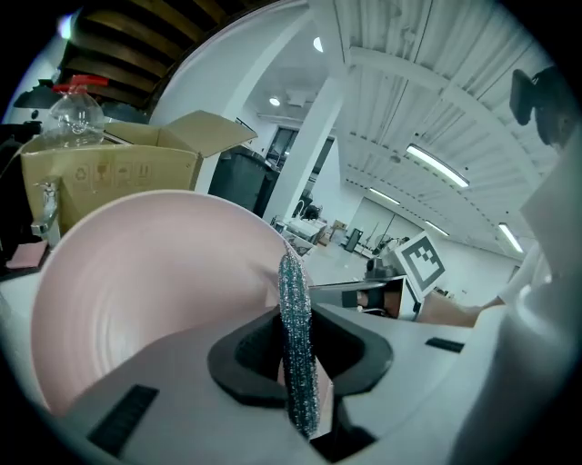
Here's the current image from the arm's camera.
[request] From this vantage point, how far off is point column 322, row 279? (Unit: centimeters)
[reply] 241.6cm
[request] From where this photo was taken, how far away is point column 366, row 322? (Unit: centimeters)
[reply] 6.4cm
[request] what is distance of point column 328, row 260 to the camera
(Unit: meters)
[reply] 3.448m
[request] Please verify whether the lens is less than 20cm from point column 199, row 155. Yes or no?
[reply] No
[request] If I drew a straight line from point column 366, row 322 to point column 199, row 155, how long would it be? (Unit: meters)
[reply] 0.601m
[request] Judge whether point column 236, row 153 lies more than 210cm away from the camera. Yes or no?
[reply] No
